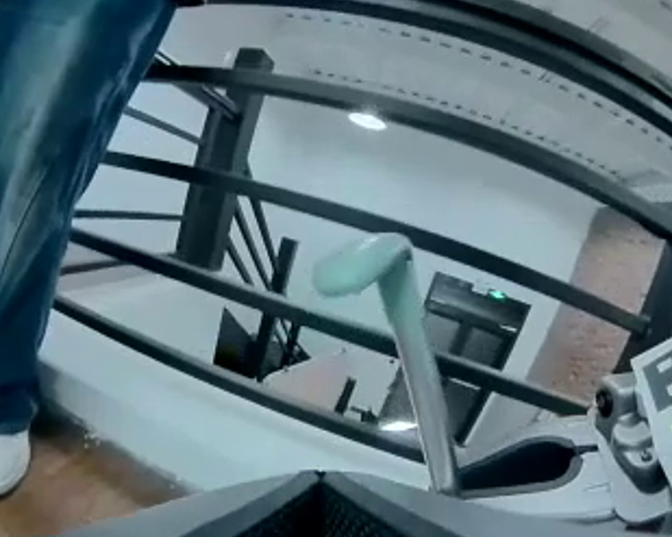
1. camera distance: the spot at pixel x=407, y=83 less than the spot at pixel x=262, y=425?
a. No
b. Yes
a
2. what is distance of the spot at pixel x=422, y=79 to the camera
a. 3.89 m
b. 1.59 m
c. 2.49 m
a
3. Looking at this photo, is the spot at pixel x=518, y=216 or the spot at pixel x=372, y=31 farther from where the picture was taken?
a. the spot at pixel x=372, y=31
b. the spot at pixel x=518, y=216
b
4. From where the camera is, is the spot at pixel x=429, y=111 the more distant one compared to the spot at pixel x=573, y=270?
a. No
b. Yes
a
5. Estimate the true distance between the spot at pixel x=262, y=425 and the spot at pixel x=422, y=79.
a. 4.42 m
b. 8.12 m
a
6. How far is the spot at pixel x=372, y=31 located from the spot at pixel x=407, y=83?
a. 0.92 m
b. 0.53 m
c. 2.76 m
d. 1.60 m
a
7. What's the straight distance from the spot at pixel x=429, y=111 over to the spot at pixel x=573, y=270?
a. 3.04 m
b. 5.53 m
b
